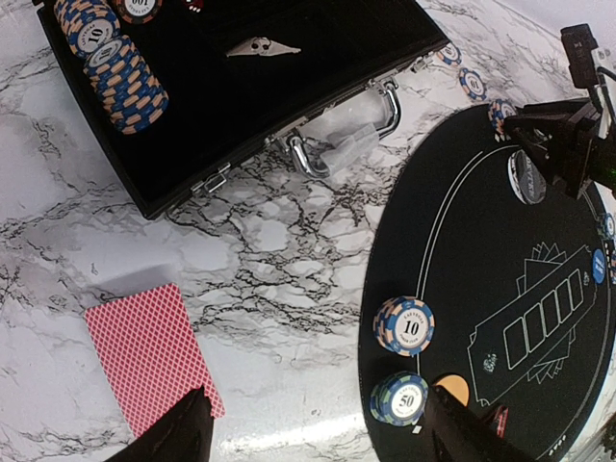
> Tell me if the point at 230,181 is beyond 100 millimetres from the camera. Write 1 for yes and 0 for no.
1
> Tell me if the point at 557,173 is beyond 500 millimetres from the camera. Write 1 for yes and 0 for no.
0
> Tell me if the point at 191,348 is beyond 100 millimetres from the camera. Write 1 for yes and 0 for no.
1
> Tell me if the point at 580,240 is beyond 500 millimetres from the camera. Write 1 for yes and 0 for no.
0
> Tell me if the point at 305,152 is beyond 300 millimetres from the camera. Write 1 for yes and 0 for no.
0
